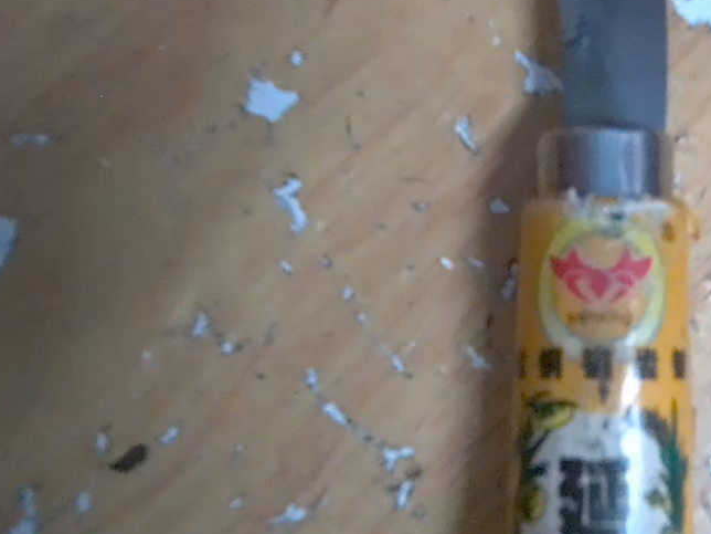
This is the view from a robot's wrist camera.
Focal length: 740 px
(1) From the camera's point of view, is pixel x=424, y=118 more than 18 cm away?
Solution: No
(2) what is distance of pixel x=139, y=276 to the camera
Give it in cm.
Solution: That's 10.7 cm.
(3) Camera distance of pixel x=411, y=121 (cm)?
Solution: Roughly 10.2 cm.
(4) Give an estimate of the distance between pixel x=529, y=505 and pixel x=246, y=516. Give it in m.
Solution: Just about 0.041 m.
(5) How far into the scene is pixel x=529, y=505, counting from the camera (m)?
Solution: Depth: 0.075 m.
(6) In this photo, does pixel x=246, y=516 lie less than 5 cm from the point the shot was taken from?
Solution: No
